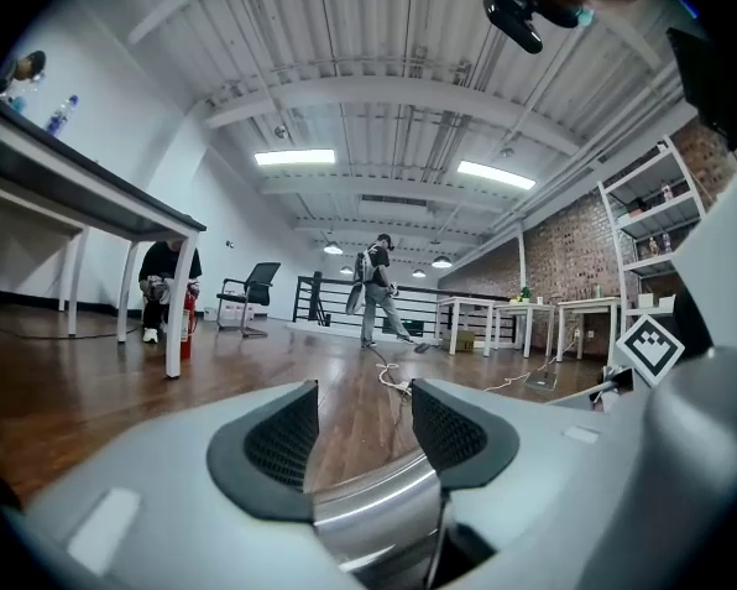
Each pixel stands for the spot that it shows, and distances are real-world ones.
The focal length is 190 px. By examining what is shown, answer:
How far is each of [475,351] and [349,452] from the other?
2.662 meters

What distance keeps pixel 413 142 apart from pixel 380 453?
3414 mm

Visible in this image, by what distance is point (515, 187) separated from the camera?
273.0cm

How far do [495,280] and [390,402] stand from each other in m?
4.573

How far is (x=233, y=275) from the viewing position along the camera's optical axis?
122.14 inches

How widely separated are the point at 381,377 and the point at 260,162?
311.7 centimetres

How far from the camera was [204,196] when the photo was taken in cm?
207.7

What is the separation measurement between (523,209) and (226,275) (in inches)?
225.74

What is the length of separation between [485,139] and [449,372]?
10.150 ft

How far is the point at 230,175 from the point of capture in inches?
96.02

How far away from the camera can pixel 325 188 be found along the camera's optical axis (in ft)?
10.616

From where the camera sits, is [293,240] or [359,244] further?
[359,244]

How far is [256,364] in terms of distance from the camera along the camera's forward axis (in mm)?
1088

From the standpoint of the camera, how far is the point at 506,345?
2988mm

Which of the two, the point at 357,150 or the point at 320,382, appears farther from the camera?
the point at 357,150

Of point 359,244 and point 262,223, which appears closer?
point 262,223

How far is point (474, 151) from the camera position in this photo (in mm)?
2228

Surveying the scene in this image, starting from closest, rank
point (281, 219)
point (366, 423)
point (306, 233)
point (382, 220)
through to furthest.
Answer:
point (366, 423) < point (281, 219) < point (382, 220) < point (306, 233)

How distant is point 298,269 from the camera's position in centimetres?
588.0

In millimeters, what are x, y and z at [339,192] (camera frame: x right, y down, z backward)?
(-551, -1968, -3273)

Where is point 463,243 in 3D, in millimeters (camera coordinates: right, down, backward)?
(2688, -1468, -4880)

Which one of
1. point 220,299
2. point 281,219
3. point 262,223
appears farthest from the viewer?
point 281,219

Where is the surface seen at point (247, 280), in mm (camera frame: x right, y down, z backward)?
(-1658, -201, -2295)
